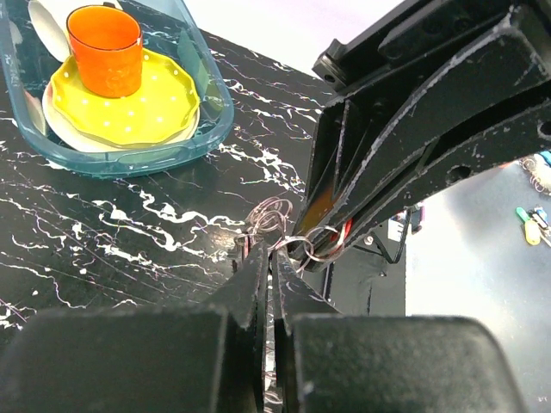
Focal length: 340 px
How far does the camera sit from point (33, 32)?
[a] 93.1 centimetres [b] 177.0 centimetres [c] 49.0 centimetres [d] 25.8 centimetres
c
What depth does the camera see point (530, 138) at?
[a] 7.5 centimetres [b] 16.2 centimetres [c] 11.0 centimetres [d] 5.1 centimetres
c
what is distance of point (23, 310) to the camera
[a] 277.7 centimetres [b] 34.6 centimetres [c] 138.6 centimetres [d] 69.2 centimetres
b
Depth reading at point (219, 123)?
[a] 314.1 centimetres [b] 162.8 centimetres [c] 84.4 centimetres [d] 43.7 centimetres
d
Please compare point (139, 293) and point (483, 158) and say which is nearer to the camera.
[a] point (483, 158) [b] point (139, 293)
a
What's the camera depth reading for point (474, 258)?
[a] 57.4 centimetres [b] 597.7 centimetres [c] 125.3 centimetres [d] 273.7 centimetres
a
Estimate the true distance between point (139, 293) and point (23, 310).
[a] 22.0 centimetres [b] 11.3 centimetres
b
